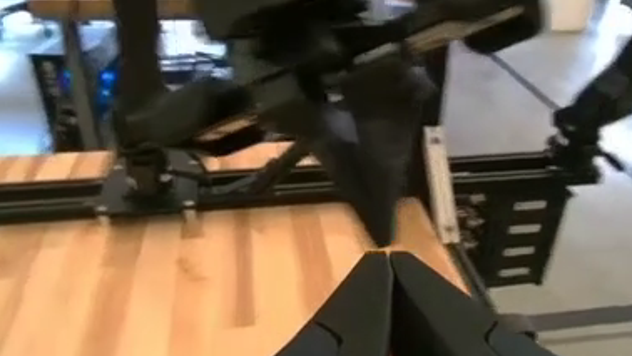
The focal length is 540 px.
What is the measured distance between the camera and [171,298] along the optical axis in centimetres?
59.6

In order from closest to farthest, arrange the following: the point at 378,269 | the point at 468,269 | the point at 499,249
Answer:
the point at 378,269
the point at 468,269
the point at 499,249

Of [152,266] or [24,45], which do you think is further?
[24,45]

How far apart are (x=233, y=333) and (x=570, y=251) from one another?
1838 millimetres

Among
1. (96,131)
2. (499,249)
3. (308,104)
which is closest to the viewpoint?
(308,104)

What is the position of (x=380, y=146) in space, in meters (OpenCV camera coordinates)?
(0.030, -0.015, 0.252)

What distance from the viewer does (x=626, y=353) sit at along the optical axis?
5.269 feet

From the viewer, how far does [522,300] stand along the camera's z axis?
181.4 centimetres

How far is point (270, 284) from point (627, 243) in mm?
1957

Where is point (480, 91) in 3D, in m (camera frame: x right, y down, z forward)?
(1.055, -0.557, 3.427)

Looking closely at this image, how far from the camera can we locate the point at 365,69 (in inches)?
9.65

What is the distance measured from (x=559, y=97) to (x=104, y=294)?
3.32 metres

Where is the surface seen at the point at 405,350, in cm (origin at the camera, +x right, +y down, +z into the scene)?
(1.4, 2.8, 8.6)

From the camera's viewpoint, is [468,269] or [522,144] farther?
[522,144]

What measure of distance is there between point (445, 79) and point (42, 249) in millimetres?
547

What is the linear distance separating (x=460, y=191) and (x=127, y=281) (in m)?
0.46

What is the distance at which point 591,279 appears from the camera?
6.221 feet

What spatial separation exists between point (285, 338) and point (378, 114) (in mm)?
357

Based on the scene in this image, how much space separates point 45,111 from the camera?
2.44m

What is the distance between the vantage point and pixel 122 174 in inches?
30.48

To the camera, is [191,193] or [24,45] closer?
[191,193]

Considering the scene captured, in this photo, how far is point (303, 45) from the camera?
0.24 m

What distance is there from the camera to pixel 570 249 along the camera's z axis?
80.76 inches
